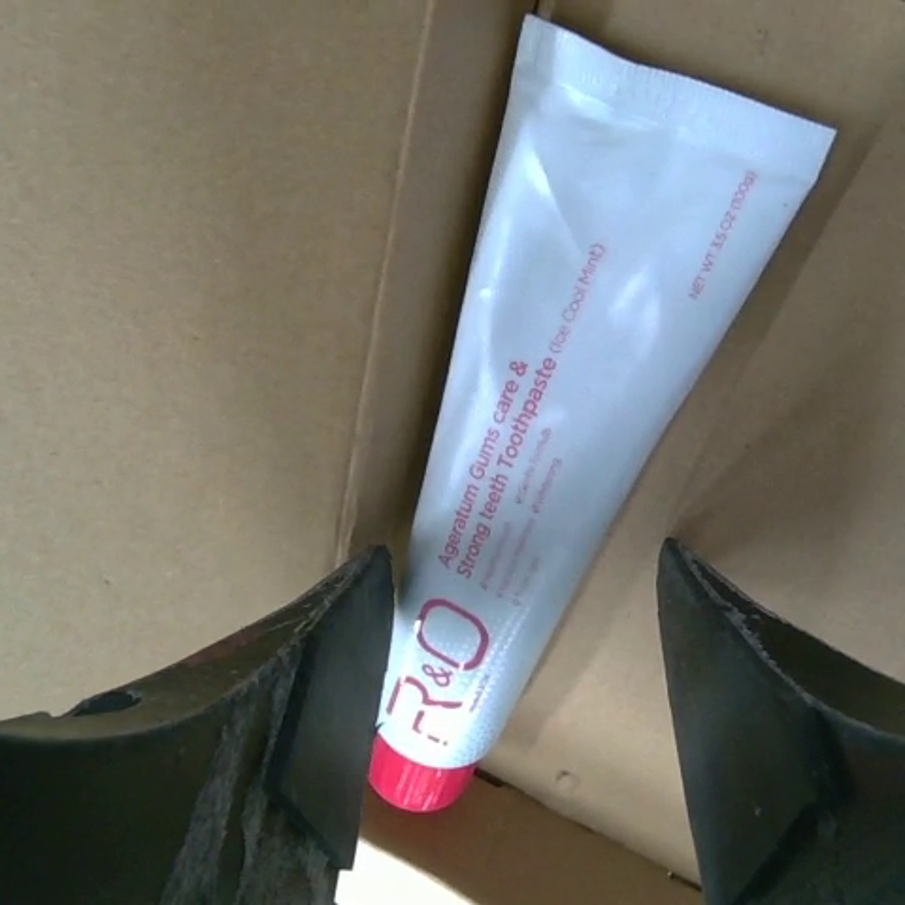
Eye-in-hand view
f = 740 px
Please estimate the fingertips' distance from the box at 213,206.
Distance is 99mm.

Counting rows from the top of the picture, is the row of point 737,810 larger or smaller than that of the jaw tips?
The row number is larger for point 737,810.

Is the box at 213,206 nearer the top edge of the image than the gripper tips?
Yes.

